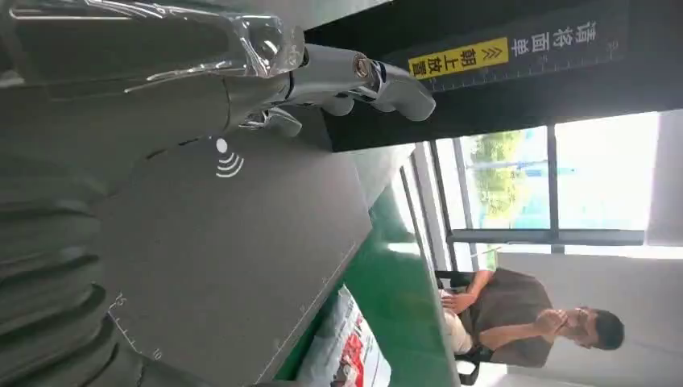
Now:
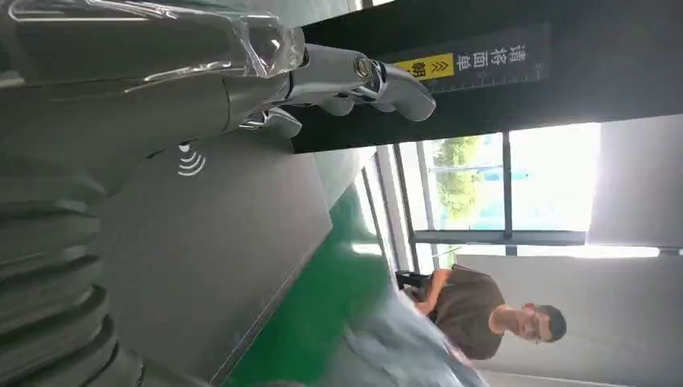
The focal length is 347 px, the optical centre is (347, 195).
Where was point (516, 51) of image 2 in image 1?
[584, 29]
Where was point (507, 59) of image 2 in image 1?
[572, 40]
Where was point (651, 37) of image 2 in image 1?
out of view
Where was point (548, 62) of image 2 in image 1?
[623, 41]
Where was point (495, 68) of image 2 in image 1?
[557, 51]
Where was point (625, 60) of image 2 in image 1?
out of view
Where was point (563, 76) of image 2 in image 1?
[641, 56]
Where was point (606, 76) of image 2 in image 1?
out of view
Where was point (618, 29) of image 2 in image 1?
out of view
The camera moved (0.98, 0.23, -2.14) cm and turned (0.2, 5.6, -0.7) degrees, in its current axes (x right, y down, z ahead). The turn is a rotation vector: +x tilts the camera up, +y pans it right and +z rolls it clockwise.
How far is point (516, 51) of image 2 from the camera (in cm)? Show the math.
In image 1: (584, 29)
Lens distortion: small
Without the rotation = (584, 29) rotated by (-0.2, -5.6, 0.7) degrees = (539, 43)
Shift in x = 539 − 516 = 23 px
Pixels from centre = 539 − 347 = 192 px
Depth = (focal length × move right − pixels from centre × move ahead) ÷ shift = (347 × 0.98 − 192 × (-2.14)) ÷ 23 = (340.06 − (-410.88)) ÷ 23 = 750.94 ÷ 23 = 32.6 cm
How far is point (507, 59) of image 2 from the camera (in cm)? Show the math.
In image 1: (572, 40)
Lens distortion: small
Without the rotation = (572, 40) rotated by (-0.2, -5.6, 0.7) degrees = (528, 52)
Shift in x = 528 − 507 = 21 px
Pixels from centre = 528 − 347 = 181 px
Depth = (focal length × move right − pixels from centre × move ahead) ÷ shift = (347 × 0.98 − 181 × (-2.14)) ÷ 21 = (340.06 − (-387.34)) ÷ 21 = 727.4 ÷ 21 = 34.6 cm
